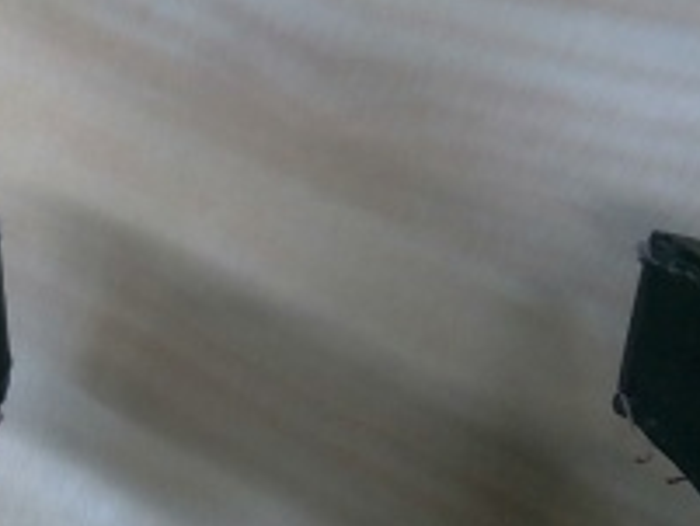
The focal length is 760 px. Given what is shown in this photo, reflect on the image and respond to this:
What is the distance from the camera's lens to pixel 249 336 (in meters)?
0.112

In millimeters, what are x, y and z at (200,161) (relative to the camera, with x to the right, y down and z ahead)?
(-23, -15, 114)

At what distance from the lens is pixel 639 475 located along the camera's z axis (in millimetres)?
115

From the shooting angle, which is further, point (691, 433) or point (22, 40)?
point (22, 40)

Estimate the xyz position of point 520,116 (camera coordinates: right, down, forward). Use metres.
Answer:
(0.025, -0.022, 0.118)

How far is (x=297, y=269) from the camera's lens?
0.114 metres

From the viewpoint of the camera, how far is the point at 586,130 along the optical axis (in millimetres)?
118

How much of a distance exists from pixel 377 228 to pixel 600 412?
41mm

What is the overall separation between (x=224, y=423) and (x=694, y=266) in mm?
64

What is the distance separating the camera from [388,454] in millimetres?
113

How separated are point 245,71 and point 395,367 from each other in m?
0.050

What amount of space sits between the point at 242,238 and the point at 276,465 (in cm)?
3.4

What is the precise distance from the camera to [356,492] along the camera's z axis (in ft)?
0.367

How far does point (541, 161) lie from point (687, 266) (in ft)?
0.110

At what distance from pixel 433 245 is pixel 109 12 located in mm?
62

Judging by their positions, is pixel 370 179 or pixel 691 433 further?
pixel 370 179

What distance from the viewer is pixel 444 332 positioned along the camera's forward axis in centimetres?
11.4

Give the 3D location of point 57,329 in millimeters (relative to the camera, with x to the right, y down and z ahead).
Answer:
(-44, 10, 110)

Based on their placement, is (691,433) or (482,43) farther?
(482,43)

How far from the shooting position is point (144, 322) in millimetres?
111

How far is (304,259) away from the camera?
0.114m
